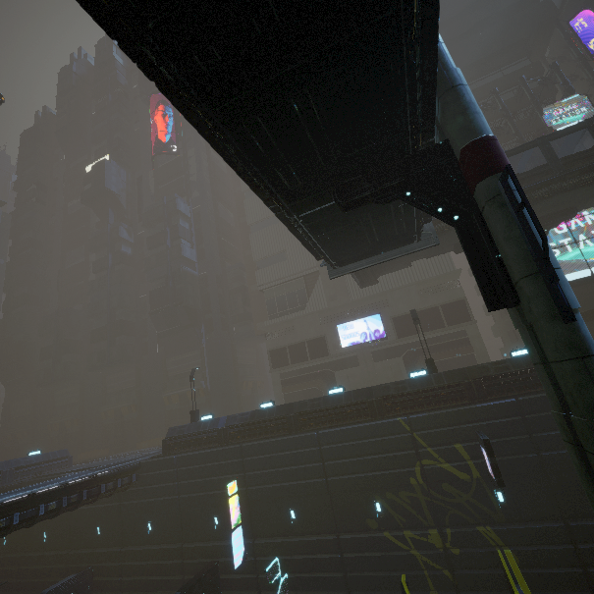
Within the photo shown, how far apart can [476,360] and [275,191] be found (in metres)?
30.6

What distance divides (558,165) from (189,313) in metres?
41.0

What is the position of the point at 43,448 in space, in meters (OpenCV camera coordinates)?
(-41.60, 24.80, 51.40)

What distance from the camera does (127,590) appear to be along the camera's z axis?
23.7 m

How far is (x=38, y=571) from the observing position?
27139 mm

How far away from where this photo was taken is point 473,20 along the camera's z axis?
117 feet

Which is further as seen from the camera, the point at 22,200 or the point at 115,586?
the point at 22,200

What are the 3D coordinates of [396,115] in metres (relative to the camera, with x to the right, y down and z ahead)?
(2.46, -4.52, 7.80)

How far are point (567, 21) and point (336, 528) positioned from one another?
50.7m

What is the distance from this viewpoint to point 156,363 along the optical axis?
46.7 m

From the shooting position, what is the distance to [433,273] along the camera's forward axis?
35389 millimetres

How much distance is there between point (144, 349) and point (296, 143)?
48.4m

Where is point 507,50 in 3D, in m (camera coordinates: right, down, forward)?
(22.76, -26.71, 34.07)

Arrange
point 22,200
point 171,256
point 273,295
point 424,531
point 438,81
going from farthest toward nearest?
point 22,200 → point 171,256 → point 273,295 → point 424,531 → point 438,81

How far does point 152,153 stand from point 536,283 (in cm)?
6384

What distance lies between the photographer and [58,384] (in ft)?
168

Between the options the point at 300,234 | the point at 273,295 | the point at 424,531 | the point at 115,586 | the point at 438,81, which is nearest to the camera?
the point at 438,81

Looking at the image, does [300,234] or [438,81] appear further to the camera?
[300,234]

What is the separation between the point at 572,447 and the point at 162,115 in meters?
71.7

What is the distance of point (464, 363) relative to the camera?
106ft

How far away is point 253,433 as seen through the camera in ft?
77.7

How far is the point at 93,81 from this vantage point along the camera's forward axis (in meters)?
71.6

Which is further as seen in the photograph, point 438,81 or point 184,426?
point 184,426
